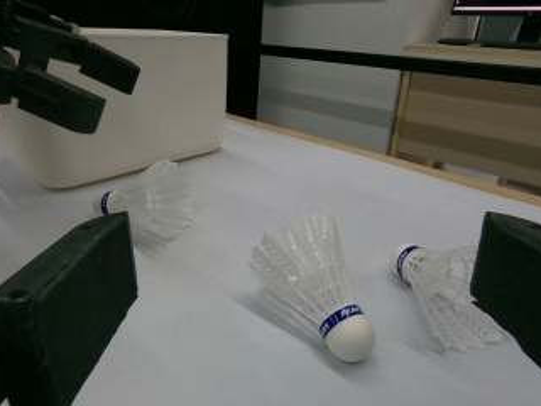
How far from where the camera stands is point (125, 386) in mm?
174

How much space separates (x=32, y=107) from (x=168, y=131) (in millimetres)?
237

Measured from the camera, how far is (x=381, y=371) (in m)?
0.189

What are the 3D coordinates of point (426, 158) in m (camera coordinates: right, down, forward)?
(0.632, -0.181, 1.483)

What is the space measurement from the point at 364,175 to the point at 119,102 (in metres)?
0.288

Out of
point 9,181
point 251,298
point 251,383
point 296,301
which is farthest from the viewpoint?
point 9,181

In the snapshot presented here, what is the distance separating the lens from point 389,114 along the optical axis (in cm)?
150.4

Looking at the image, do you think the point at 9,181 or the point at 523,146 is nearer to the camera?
the point at 9,181

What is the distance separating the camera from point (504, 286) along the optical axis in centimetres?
8.2

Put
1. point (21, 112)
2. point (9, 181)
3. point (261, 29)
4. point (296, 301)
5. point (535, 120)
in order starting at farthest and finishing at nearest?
point (261, 29) → point (535, 120) → point (9, 181) → point (21, 112) → point (296, 301)

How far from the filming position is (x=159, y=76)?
39.4cm

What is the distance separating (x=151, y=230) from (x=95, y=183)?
0.455ft

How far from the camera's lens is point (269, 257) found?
21.7 centimetres

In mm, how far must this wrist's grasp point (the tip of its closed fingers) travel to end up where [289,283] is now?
107

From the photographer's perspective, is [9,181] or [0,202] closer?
[0,202]

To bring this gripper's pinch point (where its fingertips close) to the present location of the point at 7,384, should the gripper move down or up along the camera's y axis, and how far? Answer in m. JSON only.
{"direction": "down", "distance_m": 0.023}

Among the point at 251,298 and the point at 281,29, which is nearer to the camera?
the point at 251,298

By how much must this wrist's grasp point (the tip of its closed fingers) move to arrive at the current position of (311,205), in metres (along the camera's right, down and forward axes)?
(0.032, -0.004, 0.253)

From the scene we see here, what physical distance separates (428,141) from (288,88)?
0.693 m

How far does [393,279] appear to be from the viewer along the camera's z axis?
0.259 m

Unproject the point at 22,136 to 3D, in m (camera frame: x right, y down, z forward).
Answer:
(-0.231, -0.062, 0.339)

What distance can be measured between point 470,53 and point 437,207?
1.132 meters

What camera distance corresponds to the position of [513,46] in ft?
4.697

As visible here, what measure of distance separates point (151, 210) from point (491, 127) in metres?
1.366

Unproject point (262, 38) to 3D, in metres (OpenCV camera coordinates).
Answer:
(-0.037, -0.800, 1.776)

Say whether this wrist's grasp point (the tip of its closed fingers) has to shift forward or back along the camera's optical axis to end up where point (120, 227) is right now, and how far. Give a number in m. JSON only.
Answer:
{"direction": "back", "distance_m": 0.027}

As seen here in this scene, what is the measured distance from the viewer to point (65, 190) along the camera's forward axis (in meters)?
0.373
